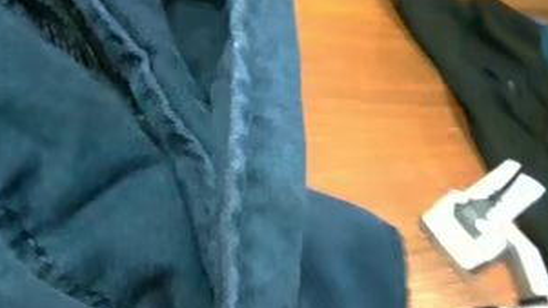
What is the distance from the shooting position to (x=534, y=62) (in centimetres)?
54.8

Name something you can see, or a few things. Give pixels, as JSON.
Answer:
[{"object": "shorts", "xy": [26, 215]}]

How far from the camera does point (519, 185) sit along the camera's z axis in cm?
29.5

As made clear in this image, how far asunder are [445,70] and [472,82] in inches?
1.01

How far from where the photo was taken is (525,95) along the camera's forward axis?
1.734 ft

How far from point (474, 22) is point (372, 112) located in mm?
176

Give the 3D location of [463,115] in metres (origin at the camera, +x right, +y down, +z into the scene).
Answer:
(0.159, -0.032, 0.508)

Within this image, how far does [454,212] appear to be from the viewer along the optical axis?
0.302m

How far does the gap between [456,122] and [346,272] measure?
226 mm

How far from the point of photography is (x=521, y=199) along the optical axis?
0.294 metres

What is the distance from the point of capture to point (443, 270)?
392 millimetres

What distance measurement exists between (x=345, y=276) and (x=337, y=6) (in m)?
0.271

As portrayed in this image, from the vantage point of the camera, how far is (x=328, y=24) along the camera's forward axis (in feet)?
1.603

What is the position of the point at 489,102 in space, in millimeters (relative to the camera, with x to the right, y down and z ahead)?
(182, -43, 514)

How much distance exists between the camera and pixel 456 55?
20.90 inches
